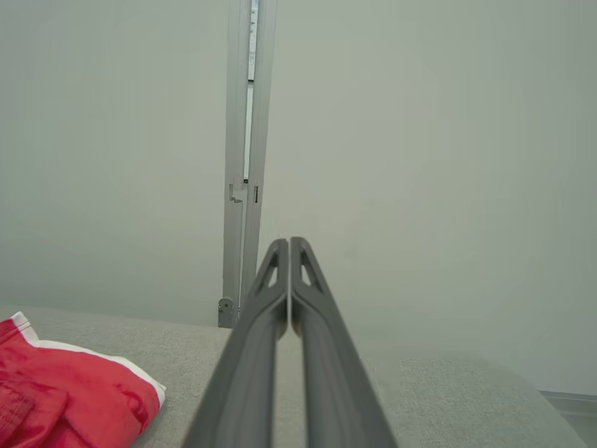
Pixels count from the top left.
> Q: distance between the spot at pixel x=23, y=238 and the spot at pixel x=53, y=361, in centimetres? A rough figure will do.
61 cm
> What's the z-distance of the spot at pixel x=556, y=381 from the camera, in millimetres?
736 mm
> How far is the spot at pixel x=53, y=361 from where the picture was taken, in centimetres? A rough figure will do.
24 cm
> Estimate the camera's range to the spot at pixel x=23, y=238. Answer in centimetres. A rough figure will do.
65 cm
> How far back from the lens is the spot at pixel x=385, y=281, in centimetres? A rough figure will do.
68 cm
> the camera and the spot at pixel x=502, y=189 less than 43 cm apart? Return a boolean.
false
